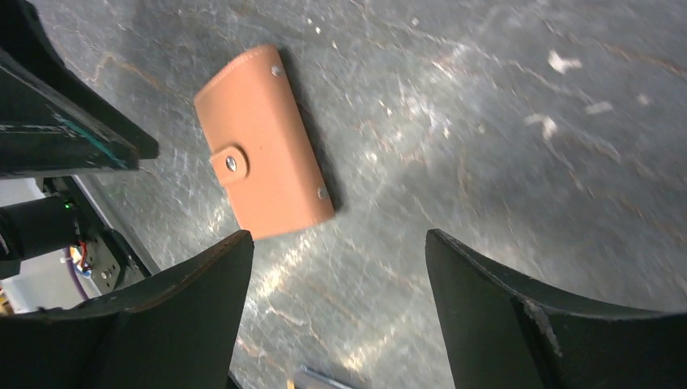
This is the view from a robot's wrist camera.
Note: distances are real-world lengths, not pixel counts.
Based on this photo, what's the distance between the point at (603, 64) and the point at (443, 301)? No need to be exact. 11 cm
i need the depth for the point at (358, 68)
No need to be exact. 18 cm
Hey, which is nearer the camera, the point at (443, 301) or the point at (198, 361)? the point at (198, 361)
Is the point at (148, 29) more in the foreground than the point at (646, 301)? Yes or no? no
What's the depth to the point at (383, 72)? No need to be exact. 18 cm
